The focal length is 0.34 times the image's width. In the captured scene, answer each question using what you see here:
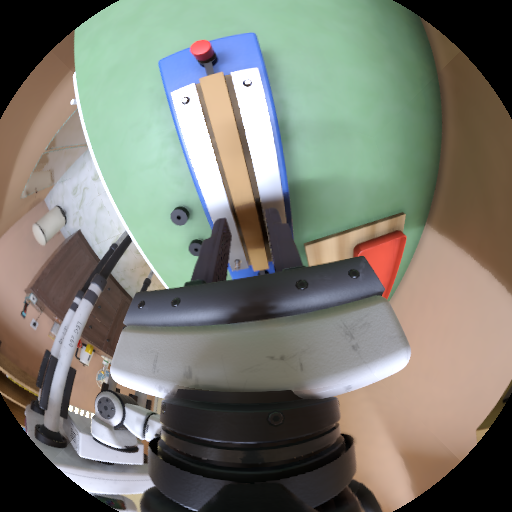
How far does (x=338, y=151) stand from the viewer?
17.5 centimetres

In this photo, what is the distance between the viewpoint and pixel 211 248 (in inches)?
4.39

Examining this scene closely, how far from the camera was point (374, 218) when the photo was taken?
23.7cm

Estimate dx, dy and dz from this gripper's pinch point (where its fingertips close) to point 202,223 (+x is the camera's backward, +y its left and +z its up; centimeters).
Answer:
(-8.6, 6.8, 1.7)

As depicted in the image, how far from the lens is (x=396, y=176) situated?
18.8 cm

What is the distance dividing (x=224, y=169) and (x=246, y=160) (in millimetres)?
22

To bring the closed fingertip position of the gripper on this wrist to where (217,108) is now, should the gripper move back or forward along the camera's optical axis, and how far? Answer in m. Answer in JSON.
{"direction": "back", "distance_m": 0.051}

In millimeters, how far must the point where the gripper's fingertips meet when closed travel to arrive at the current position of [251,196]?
25

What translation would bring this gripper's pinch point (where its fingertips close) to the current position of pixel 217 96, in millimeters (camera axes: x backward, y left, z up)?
(58, 22, 93)

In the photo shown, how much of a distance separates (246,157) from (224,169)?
0.02 metres

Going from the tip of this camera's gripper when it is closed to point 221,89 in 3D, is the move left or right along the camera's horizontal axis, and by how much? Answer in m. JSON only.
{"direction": "left", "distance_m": 0.019}

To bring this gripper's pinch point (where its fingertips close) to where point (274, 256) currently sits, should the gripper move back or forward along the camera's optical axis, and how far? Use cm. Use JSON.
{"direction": "back", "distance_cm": 5.5}

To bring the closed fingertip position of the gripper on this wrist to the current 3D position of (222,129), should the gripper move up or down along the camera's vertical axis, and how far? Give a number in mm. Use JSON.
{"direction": "up", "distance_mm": 71}

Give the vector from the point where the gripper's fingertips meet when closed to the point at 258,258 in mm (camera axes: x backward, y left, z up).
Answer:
(-49, -10, -32)

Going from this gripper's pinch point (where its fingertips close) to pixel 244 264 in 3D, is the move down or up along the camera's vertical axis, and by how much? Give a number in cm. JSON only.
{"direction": "down", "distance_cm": 3.9}

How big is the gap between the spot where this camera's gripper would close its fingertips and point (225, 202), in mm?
33

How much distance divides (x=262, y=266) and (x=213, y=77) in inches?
7.83

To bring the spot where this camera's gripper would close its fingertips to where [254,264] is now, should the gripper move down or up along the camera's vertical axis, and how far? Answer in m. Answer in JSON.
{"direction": "down", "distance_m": 0.039}

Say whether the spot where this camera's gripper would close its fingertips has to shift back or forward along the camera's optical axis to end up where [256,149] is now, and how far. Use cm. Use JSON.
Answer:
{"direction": "back", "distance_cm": 2.1}

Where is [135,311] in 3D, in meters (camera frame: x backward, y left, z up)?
(-0.065, 0.056, -0.026)
